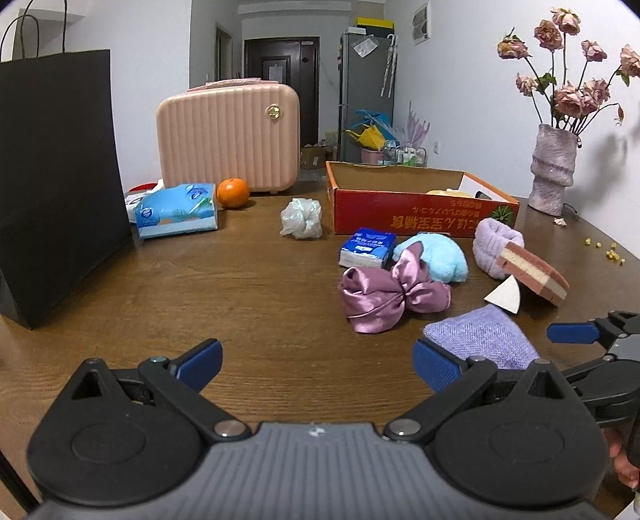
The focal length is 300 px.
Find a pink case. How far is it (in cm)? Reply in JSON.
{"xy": [239, 129], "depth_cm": 53.6}
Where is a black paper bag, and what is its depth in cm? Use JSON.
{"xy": [63, 213], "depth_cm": 28.0}
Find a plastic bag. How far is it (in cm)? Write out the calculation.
Position in the image: (301, 217)
Endpoints: (300, 239), (302, 199)
Size in the image = √((302 - 300)² + (239 - 199)²) = 40 px
Actual size ≈ 5.8 cm
Distance = focal length · actual size / size in the image = 300 · 5.8 / 40 = 43.5 cm
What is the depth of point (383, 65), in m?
2.52
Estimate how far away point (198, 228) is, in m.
0.45
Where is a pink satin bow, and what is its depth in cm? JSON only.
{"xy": [376, 297], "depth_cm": 25.7}
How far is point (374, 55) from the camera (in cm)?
246.5
